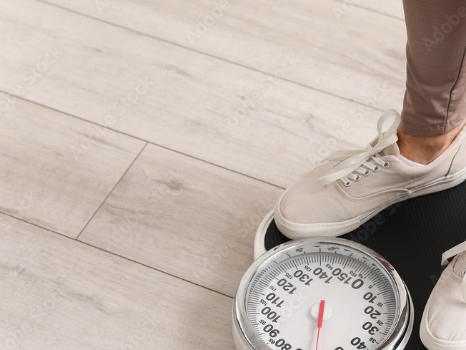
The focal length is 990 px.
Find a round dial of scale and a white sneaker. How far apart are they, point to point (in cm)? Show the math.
Round dial of scale: at (321, 306), depth ~ 103.1 cm
White sneaker: at (365, 184), depth ~ 110.2 cm
Gap across the image ~ 14.0 cm
Depth gap = 110.2 - 103.1 = 7.1 cm
Total distance = sqrt(gap across the image**2 + depth gap**2) = sqrt(14.0**2 + 7.1**2) = 15.7 cm
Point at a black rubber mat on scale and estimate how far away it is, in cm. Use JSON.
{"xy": [417, 238], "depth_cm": 111.2}
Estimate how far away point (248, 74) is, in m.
1.367
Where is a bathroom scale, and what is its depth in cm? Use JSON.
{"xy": [351, 298], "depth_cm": 105.0}
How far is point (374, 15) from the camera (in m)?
1.458
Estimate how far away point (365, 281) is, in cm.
106.1
